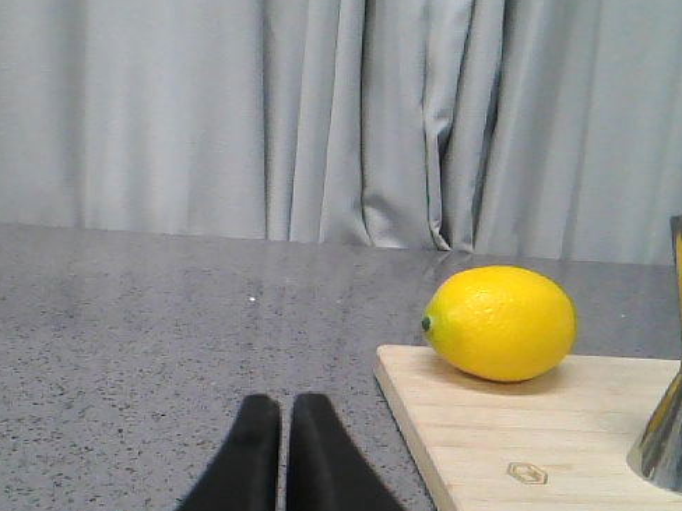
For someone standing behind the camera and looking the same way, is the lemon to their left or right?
right
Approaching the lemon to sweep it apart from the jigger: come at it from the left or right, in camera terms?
right
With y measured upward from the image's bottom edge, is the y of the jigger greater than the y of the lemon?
no
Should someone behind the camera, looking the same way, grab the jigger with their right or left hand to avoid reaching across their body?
right
